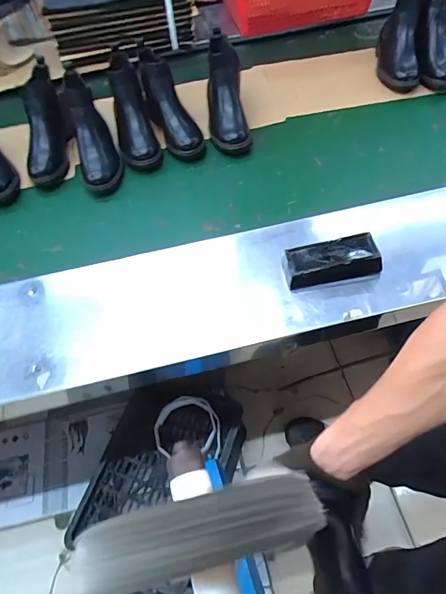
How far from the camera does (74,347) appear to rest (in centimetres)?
63.8

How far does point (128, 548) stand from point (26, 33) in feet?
4.59

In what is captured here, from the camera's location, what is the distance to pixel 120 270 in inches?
27.97

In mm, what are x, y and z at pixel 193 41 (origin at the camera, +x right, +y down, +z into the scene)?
(-82, -702, 1095)

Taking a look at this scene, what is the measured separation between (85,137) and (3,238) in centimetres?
26.3

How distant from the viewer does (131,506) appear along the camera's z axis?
0.98m

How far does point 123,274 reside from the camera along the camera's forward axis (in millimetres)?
708

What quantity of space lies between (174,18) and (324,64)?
421mm

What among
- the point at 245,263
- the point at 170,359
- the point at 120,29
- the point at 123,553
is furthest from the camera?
the point at 120,29

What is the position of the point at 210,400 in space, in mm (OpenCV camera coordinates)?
(-34, 275, 1060)

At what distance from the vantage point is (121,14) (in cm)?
97.0

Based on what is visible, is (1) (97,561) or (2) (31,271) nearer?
(1) (97,561)

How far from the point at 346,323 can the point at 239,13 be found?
93.5cm

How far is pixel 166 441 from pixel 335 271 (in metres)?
0.70

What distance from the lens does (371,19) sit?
1.14 metres

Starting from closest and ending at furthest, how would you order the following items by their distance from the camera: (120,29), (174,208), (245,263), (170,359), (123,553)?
(123,553) < (170,359) < (245,263) < (174,208) < (120,29)

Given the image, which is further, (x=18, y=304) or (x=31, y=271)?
(x=31, y=271)

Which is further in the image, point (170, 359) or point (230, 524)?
point (170, 359)

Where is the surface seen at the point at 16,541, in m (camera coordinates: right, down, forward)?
(-0.585, 0.695, 1.128)

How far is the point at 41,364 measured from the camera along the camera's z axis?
2.050 feet

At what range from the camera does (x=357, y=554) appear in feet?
1.58

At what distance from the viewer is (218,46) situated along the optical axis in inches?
34.08

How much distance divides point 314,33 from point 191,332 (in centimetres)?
101.0
